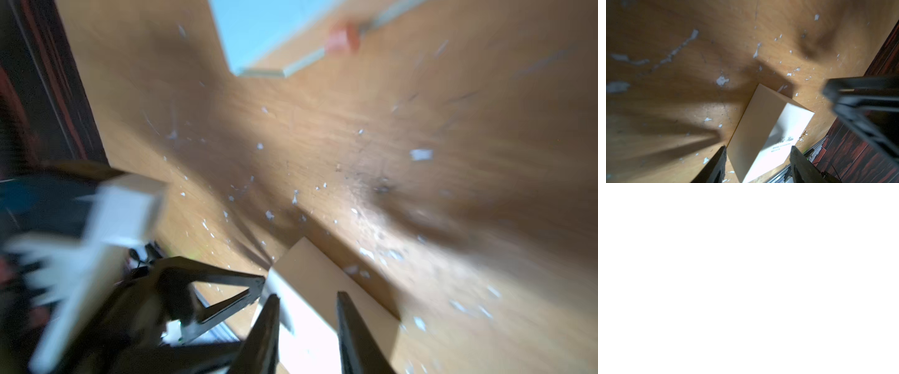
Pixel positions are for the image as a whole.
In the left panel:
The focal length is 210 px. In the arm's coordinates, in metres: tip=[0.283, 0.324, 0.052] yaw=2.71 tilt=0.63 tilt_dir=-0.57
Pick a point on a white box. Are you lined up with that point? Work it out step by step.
White box: pixel (310, 336)
Going straight down, the gripper lands at: (352, 250)
Offset right in the image ~ -0.008 m
Offset up in the image ~ -0.039 m
Image right, in the arm's axes = (cos(yaw), sin(yaw)) = (cos(2.71), sin(2.71)) = (-0.908, 0.418)
Image up, in the arm's axes = (-sin(yaw), cos(yaw)) = (-0.418, -0.908)
Move = offset right * image right + offset up * image up = -0.008 * (-0.908, 0.418) + (-0.039) * (-0.418, -0.908) = (0.024, 0.032) m
Goal = tip + move = (0.283, 0.324) + (0.024, 0.032) = (0.307, 0.356) m
Distance to move = sqrt(0.024**2 + 0.032**2) = 0.040 m
Lined up (within 0.02 m)? 0.040 >= 0.02, so no
